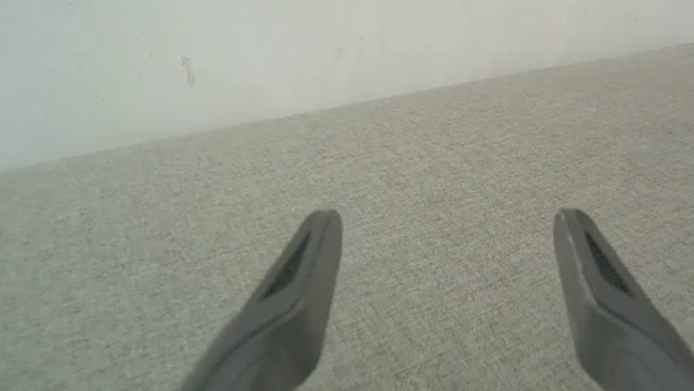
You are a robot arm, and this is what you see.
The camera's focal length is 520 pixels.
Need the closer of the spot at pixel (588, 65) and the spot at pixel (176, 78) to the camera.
spot at pixel (588, 65)
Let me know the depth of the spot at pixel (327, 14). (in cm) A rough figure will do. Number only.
40
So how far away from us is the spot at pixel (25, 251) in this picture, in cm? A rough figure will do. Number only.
20
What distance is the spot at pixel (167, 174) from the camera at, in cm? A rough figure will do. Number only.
24
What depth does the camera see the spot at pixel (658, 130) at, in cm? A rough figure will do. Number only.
24
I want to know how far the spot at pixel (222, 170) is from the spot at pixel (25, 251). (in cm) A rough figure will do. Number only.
7
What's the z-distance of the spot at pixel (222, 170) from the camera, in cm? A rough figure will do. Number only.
24
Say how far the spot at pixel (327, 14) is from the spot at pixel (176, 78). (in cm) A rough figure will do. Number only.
11
